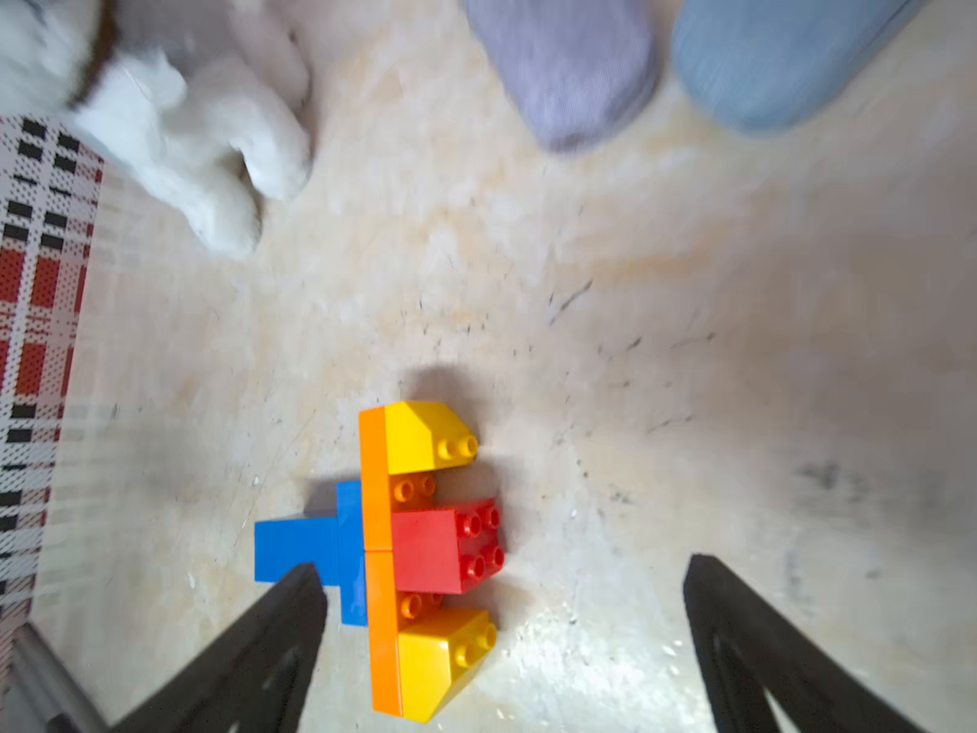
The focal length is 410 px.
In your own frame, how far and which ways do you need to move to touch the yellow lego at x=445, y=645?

0.9 inches left / 3.4 inches down / 1.6 inches forward

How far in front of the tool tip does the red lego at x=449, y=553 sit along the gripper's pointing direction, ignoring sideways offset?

2.4 inches

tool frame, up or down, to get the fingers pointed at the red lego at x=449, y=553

down

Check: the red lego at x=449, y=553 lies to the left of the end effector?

yes

